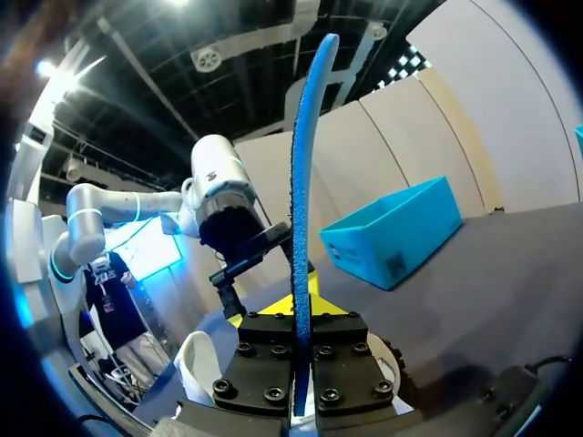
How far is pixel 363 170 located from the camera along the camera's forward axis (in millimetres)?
1852

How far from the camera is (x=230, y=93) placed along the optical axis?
3.615 metres

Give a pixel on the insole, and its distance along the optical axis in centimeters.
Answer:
(301, 209), 7.5 centimeters

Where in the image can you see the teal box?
[392, 232]

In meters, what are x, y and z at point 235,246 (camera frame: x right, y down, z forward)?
(-0.086, 0.028, 0.228)

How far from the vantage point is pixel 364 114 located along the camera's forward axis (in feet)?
5.759

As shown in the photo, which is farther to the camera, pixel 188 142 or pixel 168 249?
pixel 188 142

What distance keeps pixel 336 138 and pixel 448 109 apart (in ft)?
4.557

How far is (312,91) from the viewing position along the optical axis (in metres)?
0.069

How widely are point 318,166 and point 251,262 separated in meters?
1.809

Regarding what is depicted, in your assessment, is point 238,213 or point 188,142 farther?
point 188,142

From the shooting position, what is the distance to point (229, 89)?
3487mm

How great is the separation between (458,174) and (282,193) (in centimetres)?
190.2

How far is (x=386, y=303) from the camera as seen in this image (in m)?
0.305

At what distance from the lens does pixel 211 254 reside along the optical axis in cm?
190.5

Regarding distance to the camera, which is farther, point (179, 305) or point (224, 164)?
point (179, 305)

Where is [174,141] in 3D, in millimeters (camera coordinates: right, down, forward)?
(-3568, -2271, 4043)

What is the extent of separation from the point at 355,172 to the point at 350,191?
20.8cm

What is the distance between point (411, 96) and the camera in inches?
59.37
